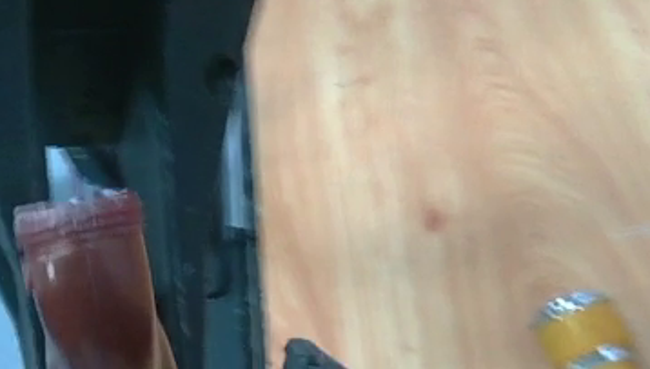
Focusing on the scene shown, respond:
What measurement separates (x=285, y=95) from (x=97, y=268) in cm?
50.5

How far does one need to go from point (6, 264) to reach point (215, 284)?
14.13 inches

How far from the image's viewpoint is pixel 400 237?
50.3 cm

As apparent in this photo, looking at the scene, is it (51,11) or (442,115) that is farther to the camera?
(442,115)

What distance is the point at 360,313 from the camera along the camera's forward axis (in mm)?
485

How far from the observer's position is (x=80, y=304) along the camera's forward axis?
109 millimetres

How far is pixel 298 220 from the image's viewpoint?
1.772 feet

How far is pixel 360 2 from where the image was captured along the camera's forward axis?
625 mm

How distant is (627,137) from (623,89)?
32 mm

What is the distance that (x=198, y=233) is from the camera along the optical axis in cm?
17.3

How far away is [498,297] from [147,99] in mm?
325

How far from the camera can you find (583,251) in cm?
45.4

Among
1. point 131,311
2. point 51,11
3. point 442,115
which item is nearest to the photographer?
point 131,311

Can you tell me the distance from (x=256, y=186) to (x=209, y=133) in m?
0.41

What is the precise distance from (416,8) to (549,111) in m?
0.14

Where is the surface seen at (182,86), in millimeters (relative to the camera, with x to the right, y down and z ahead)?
(-30, -20, 161)

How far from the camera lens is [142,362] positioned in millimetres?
117

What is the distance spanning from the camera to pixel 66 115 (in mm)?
187

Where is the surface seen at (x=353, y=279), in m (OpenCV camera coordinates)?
(0.015, 0.059, 0.500)

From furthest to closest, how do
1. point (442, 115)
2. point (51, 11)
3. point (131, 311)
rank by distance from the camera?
1. point (442, 115)
2. point (51, 11)
3. point (131, 311)

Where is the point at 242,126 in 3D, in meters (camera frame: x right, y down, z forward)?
(-0.065, -0.044, 0.608)
